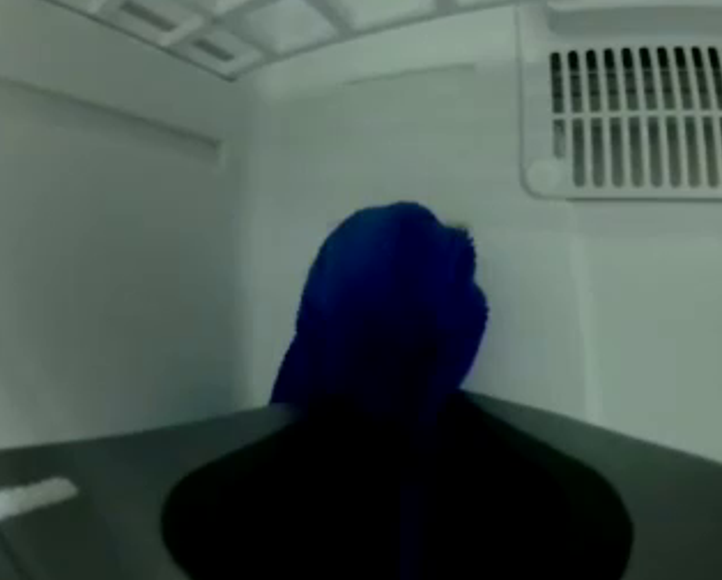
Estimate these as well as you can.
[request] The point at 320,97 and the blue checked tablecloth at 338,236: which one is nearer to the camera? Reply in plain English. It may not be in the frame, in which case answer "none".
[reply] none
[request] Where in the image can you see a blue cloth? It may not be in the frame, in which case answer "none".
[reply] 380,302
